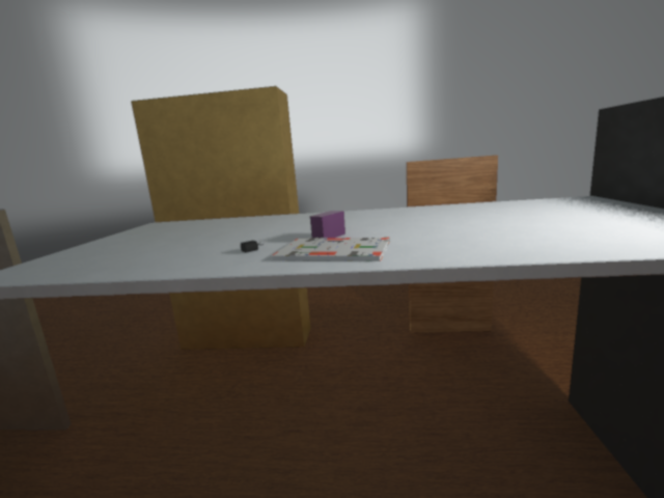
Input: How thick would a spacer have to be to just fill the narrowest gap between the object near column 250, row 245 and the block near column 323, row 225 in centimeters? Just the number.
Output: 13
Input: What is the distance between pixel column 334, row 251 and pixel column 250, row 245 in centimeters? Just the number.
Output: 23
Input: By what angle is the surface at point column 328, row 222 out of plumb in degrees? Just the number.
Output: 0
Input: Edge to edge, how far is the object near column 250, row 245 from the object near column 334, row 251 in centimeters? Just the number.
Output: 7
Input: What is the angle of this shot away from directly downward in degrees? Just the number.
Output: 76
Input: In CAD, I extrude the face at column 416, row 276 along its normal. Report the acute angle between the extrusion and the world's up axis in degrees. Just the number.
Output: 90
